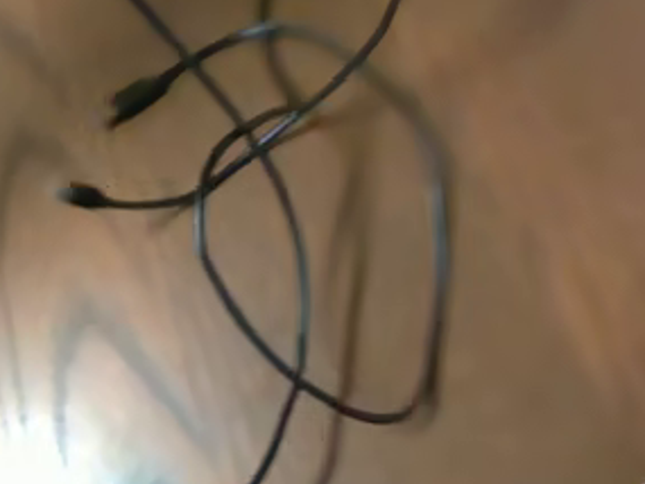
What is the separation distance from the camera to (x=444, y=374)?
356 millimetres

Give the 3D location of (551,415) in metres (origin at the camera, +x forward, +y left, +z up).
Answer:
(0.348, -0.105, -0.081)

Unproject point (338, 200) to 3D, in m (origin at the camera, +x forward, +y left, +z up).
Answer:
(0.390, -0.007, 0.021)

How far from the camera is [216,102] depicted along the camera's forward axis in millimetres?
413

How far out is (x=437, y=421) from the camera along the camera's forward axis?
1.143 ft

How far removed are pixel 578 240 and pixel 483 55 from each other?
0.11 m

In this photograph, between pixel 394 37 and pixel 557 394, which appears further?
pixel 394 37

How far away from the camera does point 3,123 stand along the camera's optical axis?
41.6 centimetres

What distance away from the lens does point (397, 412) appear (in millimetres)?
350

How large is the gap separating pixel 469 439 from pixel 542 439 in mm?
32

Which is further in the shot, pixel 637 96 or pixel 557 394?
pixel 637 96

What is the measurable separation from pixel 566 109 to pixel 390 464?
20.5 cm

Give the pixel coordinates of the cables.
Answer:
(274, 121)

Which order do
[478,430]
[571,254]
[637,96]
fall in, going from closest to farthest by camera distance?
[478,430], [571,254], [637,96]

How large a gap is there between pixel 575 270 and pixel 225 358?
177mm

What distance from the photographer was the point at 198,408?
354 millimetres

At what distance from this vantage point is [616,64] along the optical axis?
0.41 metres

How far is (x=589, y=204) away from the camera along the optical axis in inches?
15.08
